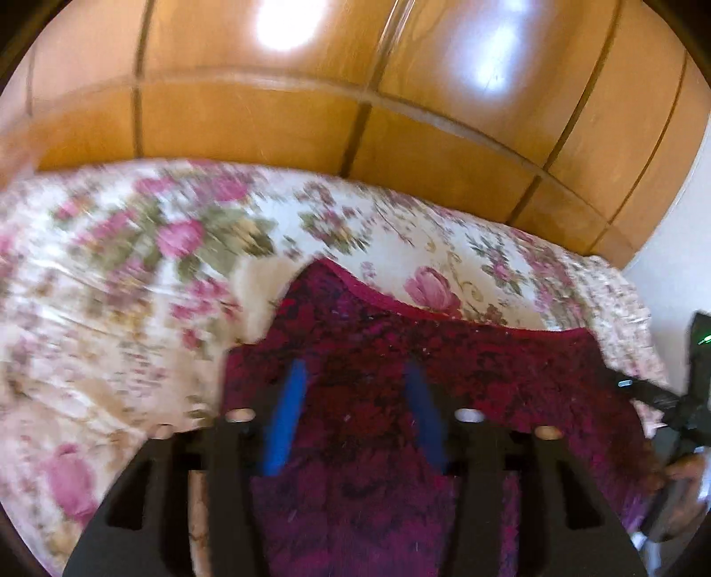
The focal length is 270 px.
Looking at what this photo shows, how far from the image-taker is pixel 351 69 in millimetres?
298

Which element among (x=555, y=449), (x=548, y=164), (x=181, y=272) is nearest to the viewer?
(x=555, y=449)

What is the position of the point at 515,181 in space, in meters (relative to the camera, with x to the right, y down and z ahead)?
(0.327, -0.236, 0.459)

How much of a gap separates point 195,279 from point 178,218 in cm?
9.1

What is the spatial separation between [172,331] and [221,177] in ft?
0.752

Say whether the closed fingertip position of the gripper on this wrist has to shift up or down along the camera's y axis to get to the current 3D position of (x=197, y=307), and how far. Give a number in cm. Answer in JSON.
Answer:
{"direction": "up", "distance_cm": 2.6}

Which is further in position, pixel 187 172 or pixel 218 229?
pixel 187 172

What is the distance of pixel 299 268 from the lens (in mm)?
244

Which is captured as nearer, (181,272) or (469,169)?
(181,272)

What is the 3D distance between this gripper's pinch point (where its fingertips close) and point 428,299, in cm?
15.4

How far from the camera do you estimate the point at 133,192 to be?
9.58 inches

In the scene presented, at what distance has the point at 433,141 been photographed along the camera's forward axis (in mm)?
398

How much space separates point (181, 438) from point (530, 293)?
417mm

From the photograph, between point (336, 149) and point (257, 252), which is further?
point (336, 149)

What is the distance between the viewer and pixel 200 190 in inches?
10.85

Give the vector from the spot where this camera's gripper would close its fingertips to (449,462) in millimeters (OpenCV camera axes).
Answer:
(27, 14, -64)

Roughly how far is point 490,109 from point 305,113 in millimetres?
306

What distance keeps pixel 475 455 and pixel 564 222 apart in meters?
0.734

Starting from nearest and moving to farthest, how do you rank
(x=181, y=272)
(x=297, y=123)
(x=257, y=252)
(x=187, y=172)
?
(x=181, y=272)
(x=257, y=252)
(x=187, y=172)
(x=297, y=123)

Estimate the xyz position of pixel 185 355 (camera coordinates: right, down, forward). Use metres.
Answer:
(-0.122, 0.042, 0.167)

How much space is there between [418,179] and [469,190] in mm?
110

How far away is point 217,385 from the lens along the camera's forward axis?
16.0 centimetres

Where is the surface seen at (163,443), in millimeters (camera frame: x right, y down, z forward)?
(-60, 46, 61)

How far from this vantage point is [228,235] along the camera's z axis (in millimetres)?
245

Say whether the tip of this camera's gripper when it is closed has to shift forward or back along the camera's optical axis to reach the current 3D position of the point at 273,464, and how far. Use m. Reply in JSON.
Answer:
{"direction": "back", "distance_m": 0.061}

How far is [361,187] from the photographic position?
0.385 m

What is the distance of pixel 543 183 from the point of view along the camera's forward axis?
46.1 centimetres
